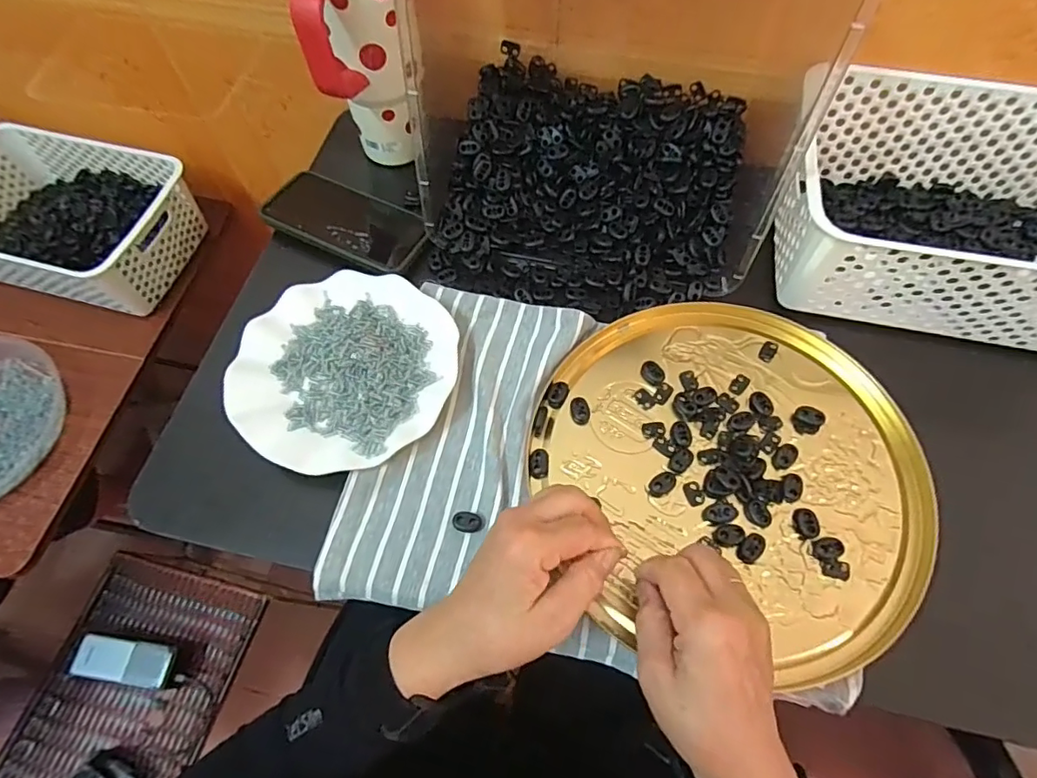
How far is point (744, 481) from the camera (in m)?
0.42
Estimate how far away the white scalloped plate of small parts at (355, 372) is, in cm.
45.8
